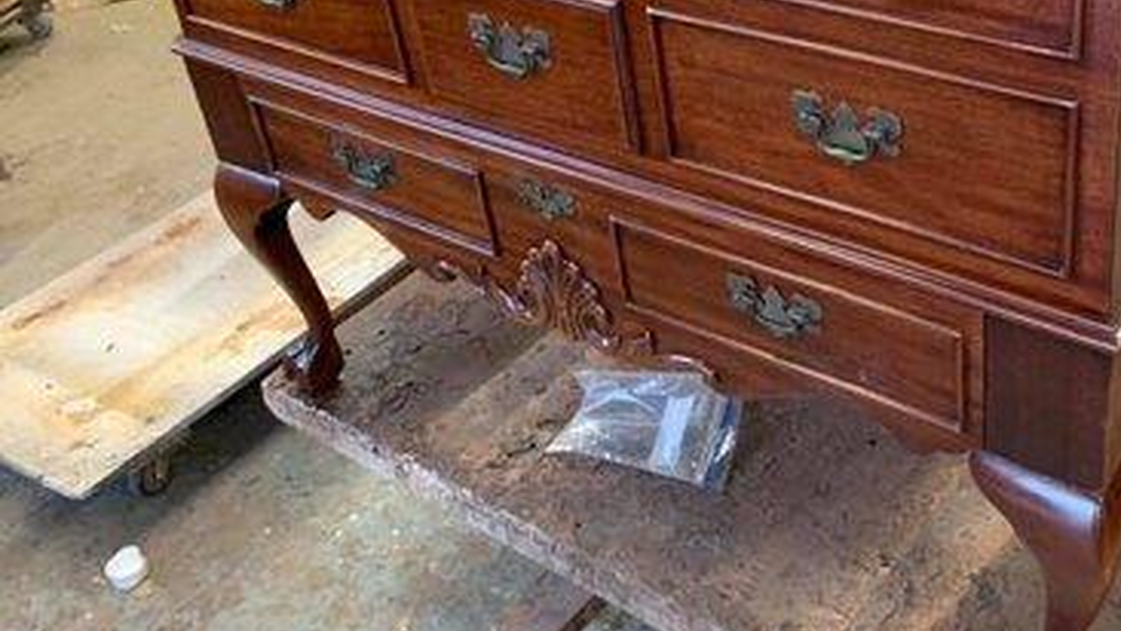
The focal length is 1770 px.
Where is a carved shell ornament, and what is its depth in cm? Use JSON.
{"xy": [558, 298], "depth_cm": 180.5}
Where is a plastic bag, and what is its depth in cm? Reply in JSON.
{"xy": [653, 424], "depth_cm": 207.7}
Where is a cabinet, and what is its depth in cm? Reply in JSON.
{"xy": [758, 13], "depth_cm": 150.7}
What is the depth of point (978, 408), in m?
1.581
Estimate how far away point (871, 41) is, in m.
1.464
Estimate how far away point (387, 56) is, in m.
1.785
